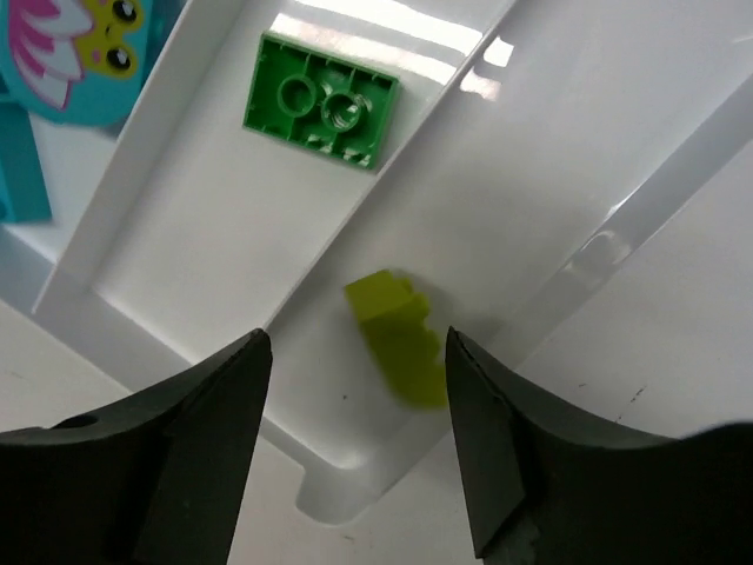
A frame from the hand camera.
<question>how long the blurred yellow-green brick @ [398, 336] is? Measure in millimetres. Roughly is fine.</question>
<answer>61 millimetres</answer>
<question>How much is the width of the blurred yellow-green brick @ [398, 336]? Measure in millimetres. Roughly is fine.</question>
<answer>26 millimetres</answer>
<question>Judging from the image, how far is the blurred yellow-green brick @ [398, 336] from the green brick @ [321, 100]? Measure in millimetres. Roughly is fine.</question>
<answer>90 millimetres</answer>
